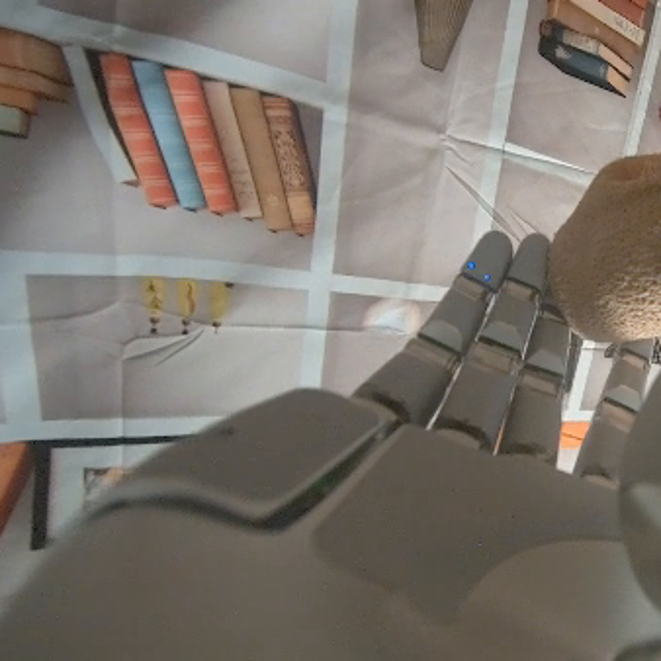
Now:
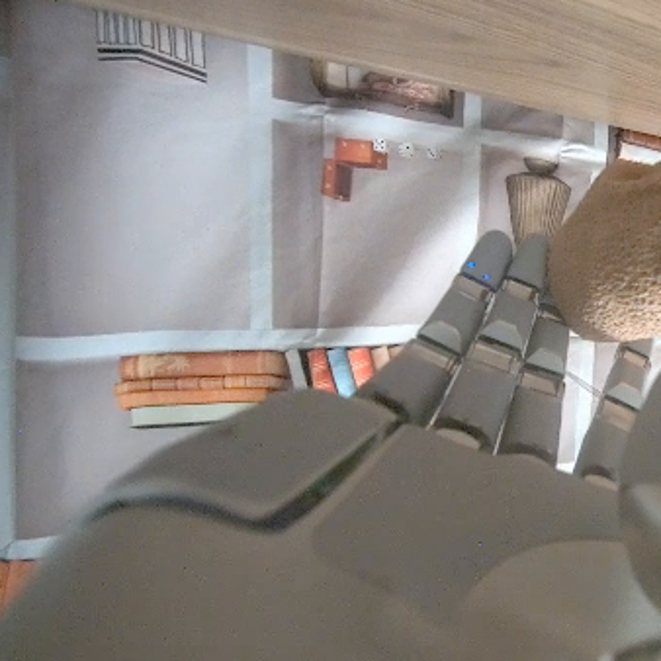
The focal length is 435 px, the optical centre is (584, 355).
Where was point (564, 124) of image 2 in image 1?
out of view
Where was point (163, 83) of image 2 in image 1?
out of view
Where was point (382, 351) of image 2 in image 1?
[220, 88]
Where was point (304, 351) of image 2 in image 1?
[93, 51]
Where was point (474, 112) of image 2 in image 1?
out of view
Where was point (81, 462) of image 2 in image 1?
out of view
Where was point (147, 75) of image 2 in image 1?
out of view
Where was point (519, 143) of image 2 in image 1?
out of view
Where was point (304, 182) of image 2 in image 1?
out of view
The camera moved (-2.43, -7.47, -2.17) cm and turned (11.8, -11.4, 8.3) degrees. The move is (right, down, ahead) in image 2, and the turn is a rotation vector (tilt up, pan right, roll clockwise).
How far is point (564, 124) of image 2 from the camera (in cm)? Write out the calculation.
Same point in image 1: out of view, so can't triangulate
Depth ≈ 49.5 cm
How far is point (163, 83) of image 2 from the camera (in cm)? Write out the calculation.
Same point in image 1: out of view, so can't triangulate
Depth ≈ 36.0 cm
